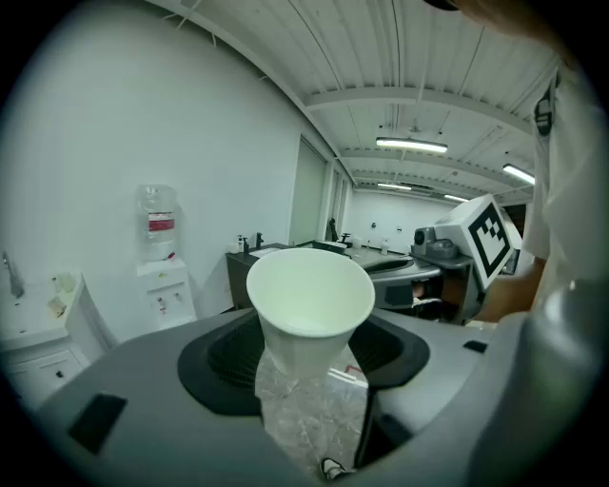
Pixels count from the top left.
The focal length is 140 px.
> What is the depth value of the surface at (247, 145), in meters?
Somewhere near 1.226 meters.
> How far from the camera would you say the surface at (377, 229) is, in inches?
Somewhere near 207.7 inches.
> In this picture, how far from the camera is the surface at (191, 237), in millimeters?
The camera is 967 millimeters from the surface at (191, 237).
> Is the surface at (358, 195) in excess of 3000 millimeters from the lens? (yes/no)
Yes.
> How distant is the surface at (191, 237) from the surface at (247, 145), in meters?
Close to 1.027 meters.
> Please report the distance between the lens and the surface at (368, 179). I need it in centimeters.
It's about 457.7 centimeters away.
